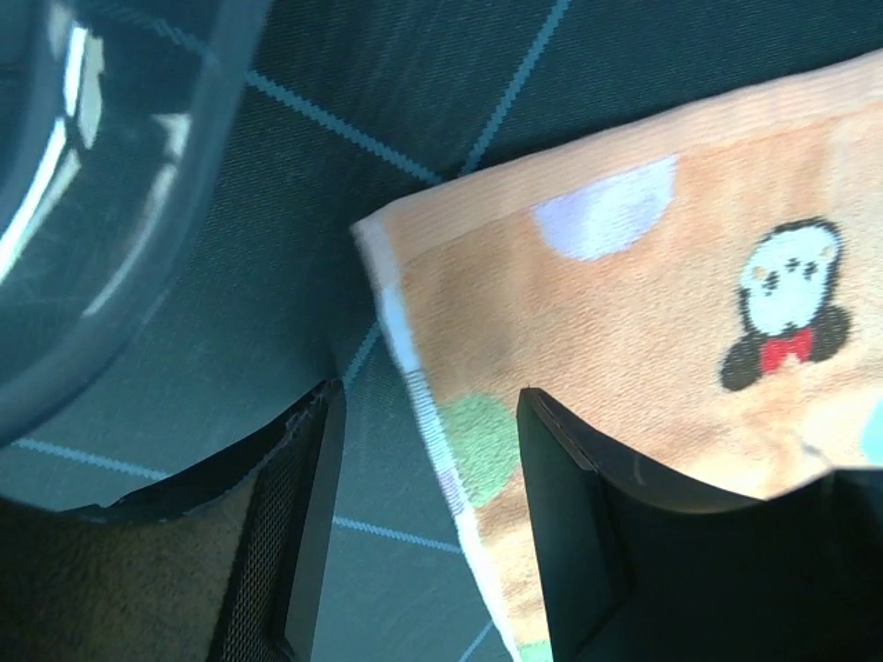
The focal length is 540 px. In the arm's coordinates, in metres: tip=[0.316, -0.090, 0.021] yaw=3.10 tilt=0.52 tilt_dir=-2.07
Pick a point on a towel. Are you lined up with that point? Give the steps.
Towel: pixel (672, 269)
Going straight down, the gripper lands at: (421, 381)
Error right in the picture ≈ 0.076 m
Error up in the picture ≈ 0.029 m
Picture right, in the arm's axes = (cos(yaw), sin(yaw)) = (cos(3.10), sin(3.10)) = (-0.999, 0.042)
Picture up, in the arm's axes = (-sin(yaw), cos(yaw)) = (-0.042, -0.999)
Move = error right · picture right + error up · picture up = 0.076 · (-0.999, 0.042) + 0.029 · (-0.042, -0.999) = (-0.077, -0.026) m
Goal = tip + move = (0.316, -0.090) + (-0.077, -0.026) = (0.239, -0.116) m
Length of the move = √((-0.077)² + (-0.026)²) = 0.081 m
Lined up (within 0.02 m)? 0.081 ≥ 0.02, so no
